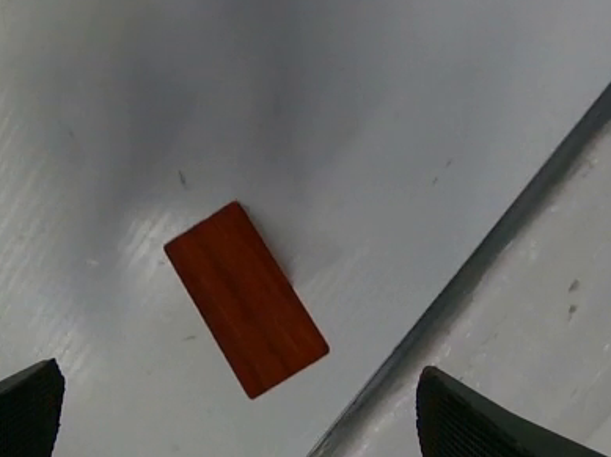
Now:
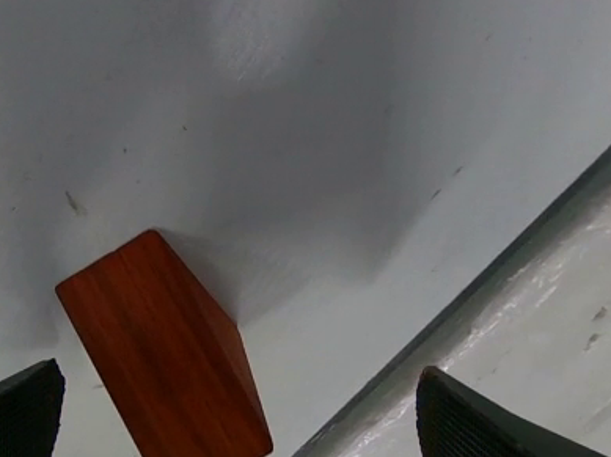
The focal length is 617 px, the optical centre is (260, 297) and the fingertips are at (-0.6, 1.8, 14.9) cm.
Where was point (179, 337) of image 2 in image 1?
[257, 273]
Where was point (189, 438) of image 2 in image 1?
[265, 348]
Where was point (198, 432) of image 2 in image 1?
[272, 343]
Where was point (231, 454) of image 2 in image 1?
[298, 356]
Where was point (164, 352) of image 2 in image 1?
[246, 285]
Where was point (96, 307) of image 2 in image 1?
[195, 257]
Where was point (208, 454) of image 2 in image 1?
[280, 358]
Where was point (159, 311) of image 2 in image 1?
[241, 258]
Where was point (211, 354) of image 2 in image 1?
[281, 285]
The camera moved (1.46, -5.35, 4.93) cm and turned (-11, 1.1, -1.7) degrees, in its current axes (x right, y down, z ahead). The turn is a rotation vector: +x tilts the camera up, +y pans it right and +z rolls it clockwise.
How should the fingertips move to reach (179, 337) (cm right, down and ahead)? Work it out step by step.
In image 1: (257, 273)
Lens distortion: small
Corrected for the turn = (257, 273) rotated by (11, -1.1, 1.7) degrees = (247, 152)
Parallax in y = 152 - 337 = -185 px
Pixels from centre = 152 - 297 = -145 px
Depth = (focal length × move down - pixels from centre × move ahead) / parallax = (617 × (-5.35) - (-145) × 4.93) / (-185) = (-3300.95 - (-714.85)) / (-185) = -2586.1 / (-185) = 14.0 cm
Right of the camera = (x - centre x) × depth / focal length = (179 - 260) × 14.0 / 617 = -1.8 cm
Down from the camera = (y - centre y) × depth / focal length = (337 - 297) × 14.0 / 617 = 0.9 cm
Offset = (right, down, depth) - fingertips = (-1.8, 0.9, 14.0) - (-0.6, 1.8, 14.9) = (-1.2, -0.9, -0.9) cm
Between the fingers? maybe
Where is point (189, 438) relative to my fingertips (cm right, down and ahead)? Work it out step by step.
In image 1: (265, 348)
Lens distortion: small
Corrected for the turn = (265, 348) rotated by (11, -1.1, 1.7) degrees = (253, 229)
Parallax in y = 229 - 438 = -209 px
Pixels from centre = 229 - 297 = -68 px
Depth = (focal length × move down - pixels from centre × move ahead) / parallax = (617 × (-5.35) - (-68) × 4.93) / (-209) = (-3300.95 - (-335.24)) / (-209) = -2965.71 / (-209) = 14.2 cm
Right of the camera = (x - centre x) × depth / focal length = (189 - 260) × 14.2 / 617 = -1.6 cm
Down from the camera = (y - centre y) × depth / focal length = (438 - 297) × 14.2 / 617 = 3.2 cm
Offset = (right, down, depth) - fingertips = (-1.6, 3.2, 14.2) - (-0.6, 1.8, 14.9) = (-1.0, 1.4, -0.7) cm
Between the fingers? yes
